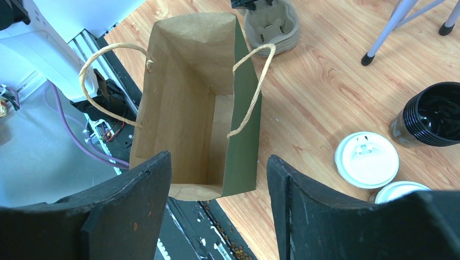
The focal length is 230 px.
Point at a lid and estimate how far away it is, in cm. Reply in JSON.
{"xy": [366, 158], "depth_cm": 36.1}
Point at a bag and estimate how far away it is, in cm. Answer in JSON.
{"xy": [197, 100], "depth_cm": 44.7}
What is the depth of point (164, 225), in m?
0.508
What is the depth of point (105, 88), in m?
0.509
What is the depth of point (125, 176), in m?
0.101
